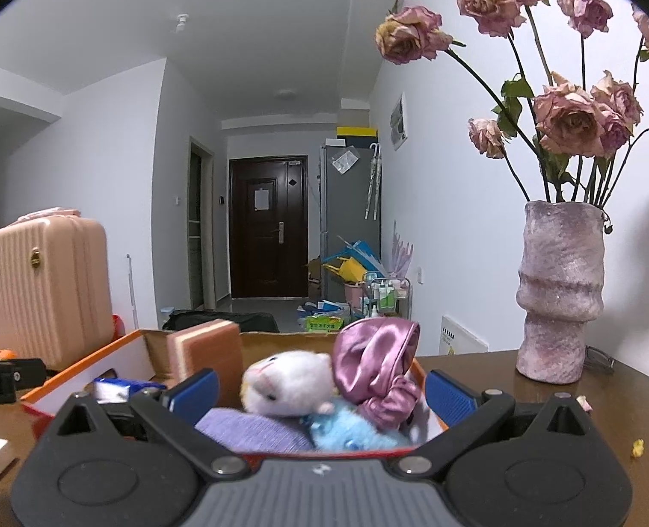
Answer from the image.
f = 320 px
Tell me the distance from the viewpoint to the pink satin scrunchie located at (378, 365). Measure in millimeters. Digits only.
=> 227
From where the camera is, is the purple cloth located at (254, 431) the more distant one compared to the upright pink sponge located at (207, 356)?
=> nope
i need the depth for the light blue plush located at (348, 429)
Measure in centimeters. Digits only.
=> 19.8
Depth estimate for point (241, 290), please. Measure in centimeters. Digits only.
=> 490.9
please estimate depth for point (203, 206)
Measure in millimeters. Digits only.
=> 3971
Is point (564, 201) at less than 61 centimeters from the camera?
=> yep
